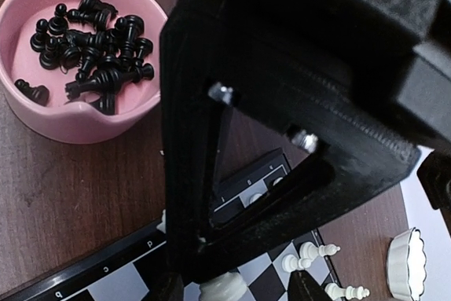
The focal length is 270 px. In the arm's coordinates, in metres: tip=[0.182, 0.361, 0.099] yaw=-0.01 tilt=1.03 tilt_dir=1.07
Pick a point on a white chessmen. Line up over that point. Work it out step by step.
White chessmen: pixel (220, 293)
Spot straight below the gripper: (236, 285)
Error right in the picture ≈ -0.012 m
Error up in the picture ≈ -0.002 m
Picture right, in the arm's axes = (cos(yaw), sin(yaw)) = (cos(-0.01), sin(-0.01)) = (1.000, -0.010)
Picture up, in the arm's axes = (-sin(yaw), cos(yaw)) = (0.010, 1.000)
Move = error right · picture right + error up · picture up = -0.012 · (1.000, -0.010) + (-0.002) · (0.010, 1.000) = (-0.012, -0.002) m
Target = tip + move = (0.182, 0.361) + (-0.012, -0.002) = (0.170, 0.359) m
Distance to move = √((-0.012)² + (-0.002)²) = 0.012 m
Already lined up (within 0.02 m)? 0.012 < 0.02, so yes
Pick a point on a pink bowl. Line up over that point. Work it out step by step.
Pink bowl: pixel (73, 122)
Spot straight below the gripper: (236, 285)
Error right in the picture ≈ -0.068 m
Error up in the picture ≈ 0.069 m
Picture right, in the arm's axes = (cos(yaw), sin(yaw)) = (cos(-0.01), sin(-0.01)) = (1.000, -0.010)
Picture up, in the arm's axes = (-sin(yaw), cos(yaw)) = (0.010, 1.000)
Move = error right · picture right + error up · picture up = -0.068 · (1.000, -0.010) + 0.069 · (0.010, 1.000) = (-0.067, 0.070) m
Target = tip + move = (0.182, 0.361) + (-0.067, 0.070) = (0.115, 0.431) m
Distance to move = √((-0.067)² + 0.070²) = 0.097 m
Already lined up (within 0.02 m)? 0.097 ≥ 0.02, so no
